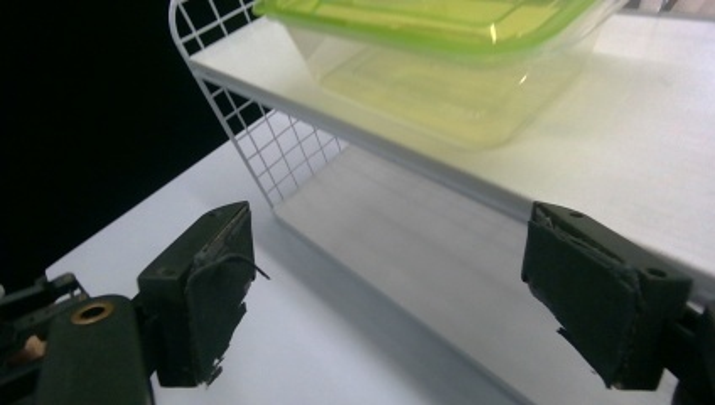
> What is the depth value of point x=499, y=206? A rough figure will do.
Point x=499, y=206 sits about 6 inches away.
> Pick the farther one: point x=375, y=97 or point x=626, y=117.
I'd go with point x=375, y=97.
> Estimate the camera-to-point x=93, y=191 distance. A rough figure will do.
Estimated at 38 inches.
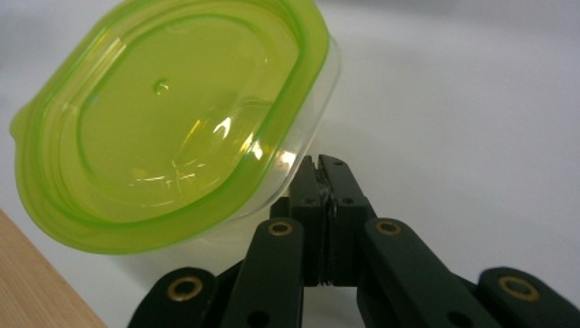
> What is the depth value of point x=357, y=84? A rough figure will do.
Point x=357, y=84 sits about 6 inches away.
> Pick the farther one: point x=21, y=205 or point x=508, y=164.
I'd go with point x=21, y=205.
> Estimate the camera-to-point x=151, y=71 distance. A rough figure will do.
Estimated at 8 inches.
